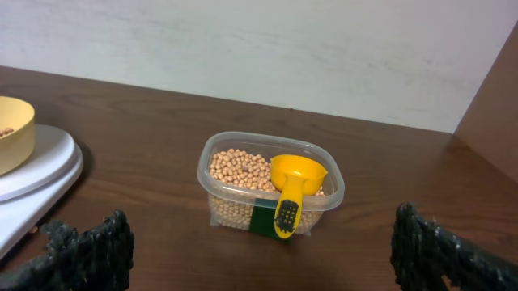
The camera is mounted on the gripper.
To line up with the pale yellow bowl at (17, 110), the gripper must shift left.
The white scale at (36, 183) lies ahead of the gripper tips, along the gripper axis, by 15.0 cm.
With respect to the fingers, the white scale at (36, 183) is located on the left.
